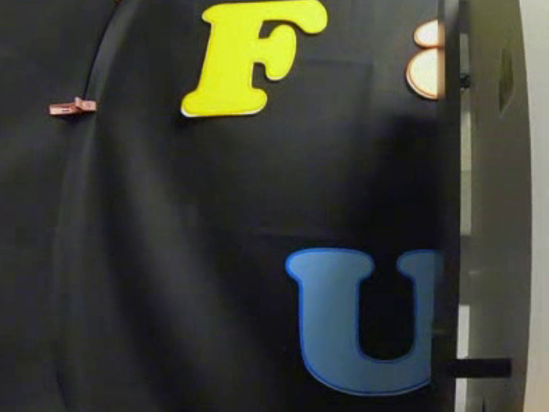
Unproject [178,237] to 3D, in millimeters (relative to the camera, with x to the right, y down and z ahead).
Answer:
(-170, 58, 768)

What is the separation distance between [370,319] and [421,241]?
174 millimetres

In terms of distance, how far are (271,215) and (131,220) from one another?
25.4cm

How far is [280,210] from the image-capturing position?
0.766 metres

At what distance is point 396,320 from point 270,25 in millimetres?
681

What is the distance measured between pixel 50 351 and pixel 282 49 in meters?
0.760

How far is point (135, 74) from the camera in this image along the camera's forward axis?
0.851 m

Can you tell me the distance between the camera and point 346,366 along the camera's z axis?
713 mm

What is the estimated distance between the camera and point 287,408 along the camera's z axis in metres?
0.715

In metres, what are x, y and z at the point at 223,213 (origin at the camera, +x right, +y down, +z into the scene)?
(-0.092, 0.014, 0.783)

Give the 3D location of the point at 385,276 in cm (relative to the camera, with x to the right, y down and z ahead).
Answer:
(18.3, 13.3, 71.5)

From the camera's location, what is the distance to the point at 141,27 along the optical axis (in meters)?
0.884

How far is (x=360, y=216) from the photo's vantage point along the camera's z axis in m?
0.735

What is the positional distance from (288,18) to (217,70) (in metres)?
0.180

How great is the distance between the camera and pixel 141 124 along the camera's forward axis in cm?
81.9

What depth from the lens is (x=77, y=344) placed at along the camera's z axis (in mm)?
728

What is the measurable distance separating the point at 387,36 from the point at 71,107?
2.011ft

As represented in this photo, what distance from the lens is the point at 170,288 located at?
75.1 cm
